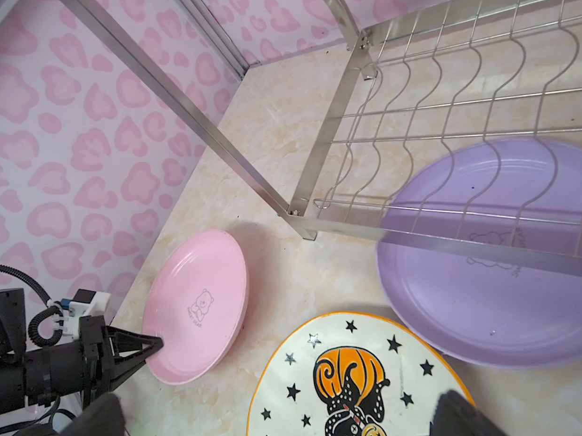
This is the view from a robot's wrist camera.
the pink plate @ (195, 310) along-axis distance ahead of gripper = 31.7 cm
fingertip approach distance the star-patterned plate @ (355, 381) = 14.7 cm
the star-patterned plate @ (355, 381) left or right of hand = right
sideways offset of the pink plate @ (195, 310) from fingertips = left 11.8 cm
